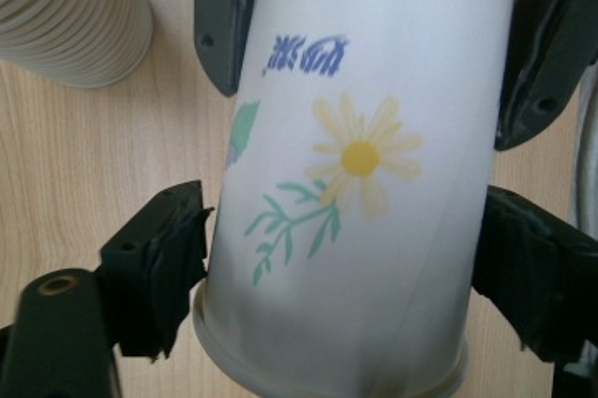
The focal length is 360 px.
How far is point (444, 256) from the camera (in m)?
0.06
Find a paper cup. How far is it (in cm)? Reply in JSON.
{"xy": [333, 296], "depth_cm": 6.0}
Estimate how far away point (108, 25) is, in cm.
15.4
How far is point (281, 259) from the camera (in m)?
0.06
